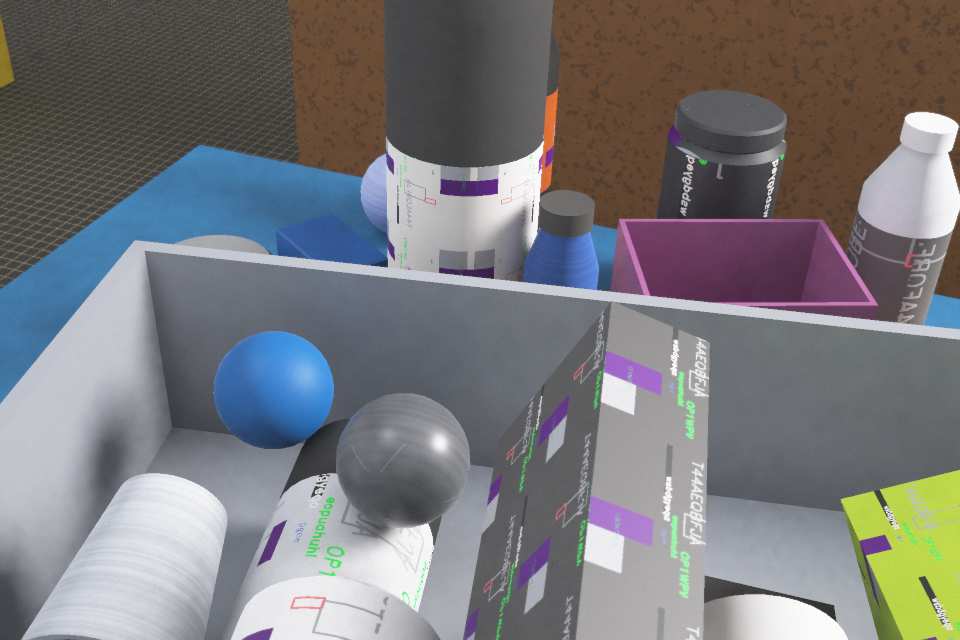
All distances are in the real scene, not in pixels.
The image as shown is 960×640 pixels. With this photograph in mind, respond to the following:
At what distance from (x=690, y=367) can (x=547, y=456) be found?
2.18 inches

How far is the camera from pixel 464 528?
1.898 ft

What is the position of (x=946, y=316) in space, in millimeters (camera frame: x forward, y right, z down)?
(770, 322, -2)

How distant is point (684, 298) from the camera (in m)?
0.715

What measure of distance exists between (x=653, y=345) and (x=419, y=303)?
0.718ft

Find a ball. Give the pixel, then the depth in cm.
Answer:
[273,390], 50.8 cm

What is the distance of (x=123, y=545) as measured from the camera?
16.47 inches

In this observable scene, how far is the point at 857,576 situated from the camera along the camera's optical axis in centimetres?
56.0

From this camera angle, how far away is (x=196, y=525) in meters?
0.439

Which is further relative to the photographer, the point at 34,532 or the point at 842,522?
the point at 842,522

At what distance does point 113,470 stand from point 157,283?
0.323 ft

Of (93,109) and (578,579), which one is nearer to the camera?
(578,579)

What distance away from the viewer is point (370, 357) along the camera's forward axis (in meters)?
0.589

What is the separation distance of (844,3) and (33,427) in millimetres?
705

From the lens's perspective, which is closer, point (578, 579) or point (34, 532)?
point (578, 579)

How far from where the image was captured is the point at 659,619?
0.992 ft

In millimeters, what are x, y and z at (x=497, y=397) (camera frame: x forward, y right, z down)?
(591, 9, 41)

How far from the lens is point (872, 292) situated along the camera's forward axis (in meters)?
0.697
